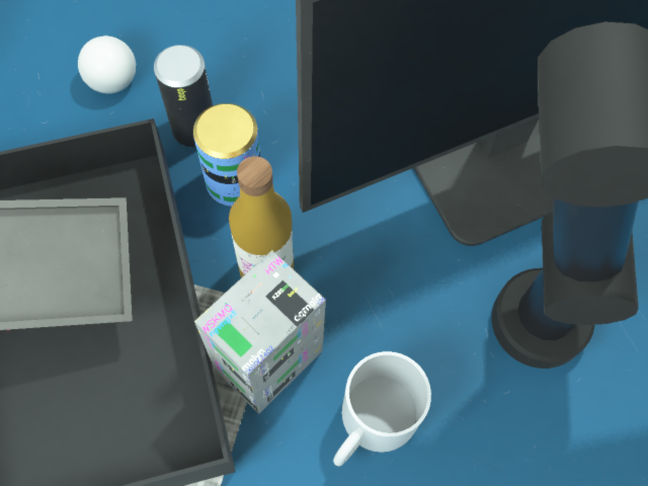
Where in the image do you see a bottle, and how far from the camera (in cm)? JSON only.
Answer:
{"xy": [259, 217], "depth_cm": 74.1}

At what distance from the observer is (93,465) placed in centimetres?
82.0

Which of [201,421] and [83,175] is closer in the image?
[201,421]

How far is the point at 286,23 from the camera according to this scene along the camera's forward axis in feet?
3.411

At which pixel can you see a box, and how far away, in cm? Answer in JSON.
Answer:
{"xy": [264, 330], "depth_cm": 70.2}

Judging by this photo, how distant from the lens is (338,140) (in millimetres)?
731

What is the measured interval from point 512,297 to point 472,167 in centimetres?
17.2

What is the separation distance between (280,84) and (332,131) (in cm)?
31.4

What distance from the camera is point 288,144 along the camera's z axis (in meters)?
0.971

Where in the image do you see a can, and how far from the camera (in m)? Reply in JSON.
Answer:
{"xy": [225, 148], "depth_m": 0.828}

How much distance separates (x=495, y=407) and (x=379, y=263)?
0.653ft

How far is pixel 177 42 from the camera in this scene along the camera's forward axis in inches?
40.37

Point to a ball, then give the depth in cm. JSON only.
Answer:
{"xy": [106, 65], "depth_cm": 93.9}

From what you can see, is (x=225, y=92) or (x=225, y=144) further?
(x=225, y=92)

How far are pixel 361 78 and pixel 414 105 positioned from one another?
97 mm

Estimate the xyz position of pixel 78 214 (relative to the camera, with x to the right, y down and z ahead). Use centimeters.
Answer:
(-24.7, -2.9, 82.0)

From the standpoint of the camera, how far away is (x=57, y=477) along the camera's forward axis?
2.672ft

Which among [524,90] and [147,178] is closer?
[524,90]

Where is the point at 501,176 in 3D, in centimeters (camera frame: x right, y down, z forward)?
(20.7, -7.7, 94.9)

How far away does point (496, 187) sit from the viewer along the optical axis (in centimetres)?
94.3

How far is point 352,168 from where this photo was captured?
797 mm
